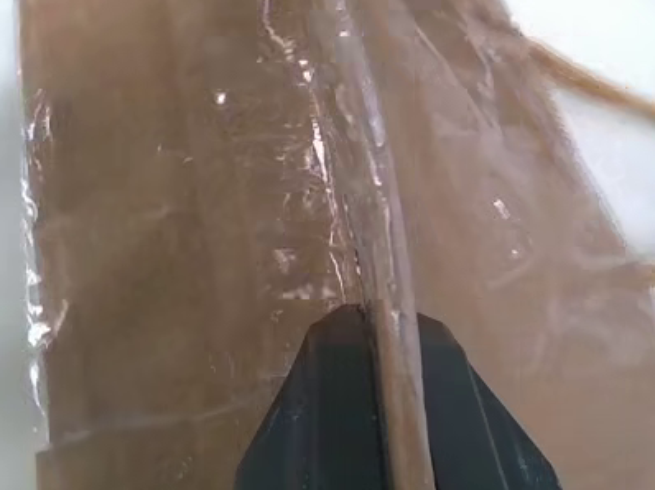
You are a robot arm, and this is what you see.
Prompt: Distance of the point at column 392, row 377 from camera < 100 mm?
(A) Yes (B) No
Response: A

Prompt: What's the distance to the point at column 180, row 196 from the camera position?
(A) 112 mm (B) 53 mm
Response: A

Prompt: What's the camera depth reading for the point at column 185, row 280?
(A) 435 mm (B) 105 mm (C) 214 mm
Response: B

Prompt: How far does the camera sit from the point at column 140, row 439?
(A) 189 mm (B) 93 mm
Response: B

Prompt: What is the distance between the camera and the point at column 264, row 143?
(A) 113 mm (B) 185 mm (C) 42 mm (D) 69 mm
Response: A

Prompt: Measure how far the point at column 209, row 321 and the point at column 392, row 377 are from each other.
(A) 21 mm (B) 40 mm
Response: B

